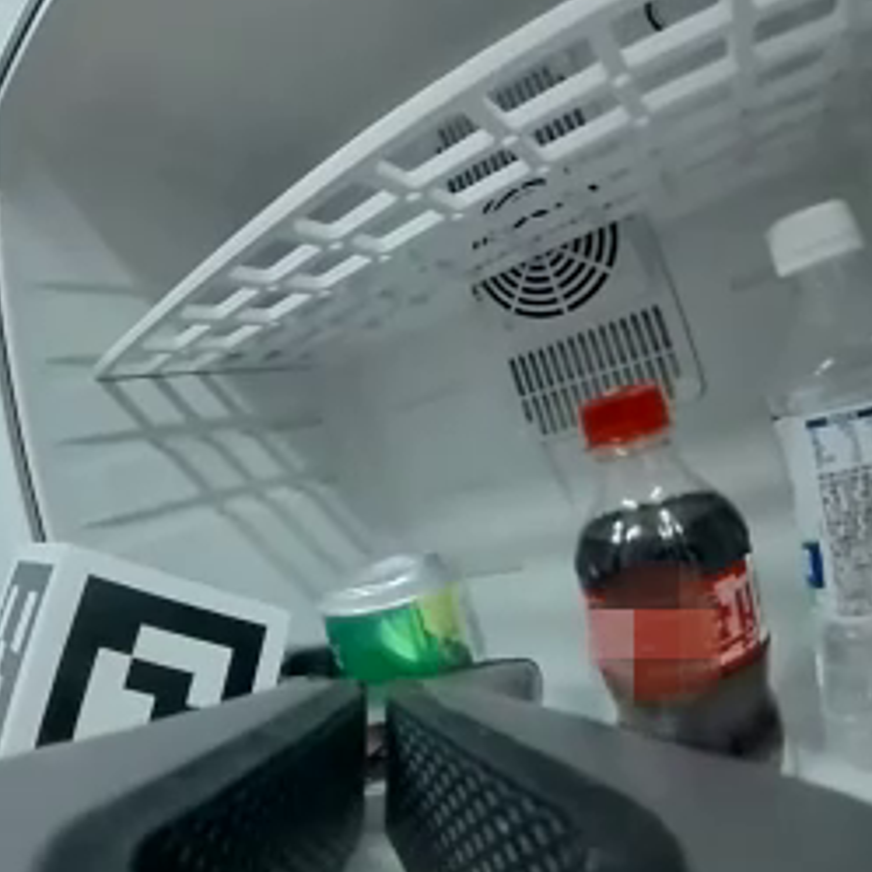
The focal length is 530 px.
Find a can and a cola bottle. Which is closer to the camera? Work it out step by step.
Can: pixel (390, 618), depth ≈ 20.3 cm
Cola bottle: pixel (677, 597), depth ≈ 14.5 cm
Depths: 14.5 < 20.3
Closer: cola bottle
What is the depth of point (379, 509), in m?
0.36
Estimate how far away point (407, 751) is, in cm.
9.4
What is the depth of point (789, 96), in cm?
13.8
